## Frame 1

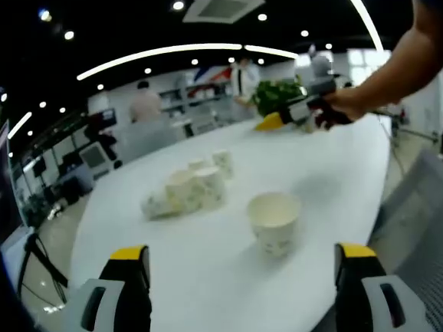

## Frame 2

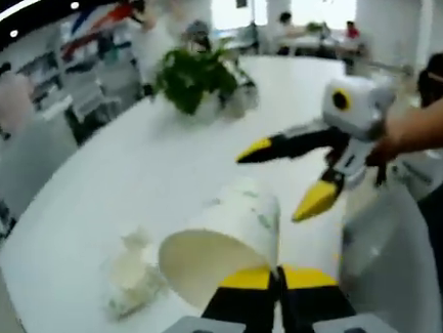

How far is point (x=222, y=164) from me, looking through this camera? 0.656 m.
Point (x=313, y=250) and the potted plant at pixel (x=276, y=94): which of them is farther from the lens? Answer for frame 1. The potted plant at pixel (x=276, y=94).
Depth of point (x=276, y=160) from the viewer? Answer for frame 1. 0.527 m.
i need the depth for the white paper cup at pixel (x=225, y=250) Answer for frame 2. 0.094 m.
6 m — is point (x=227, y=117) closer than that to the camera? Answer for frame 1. Yes.
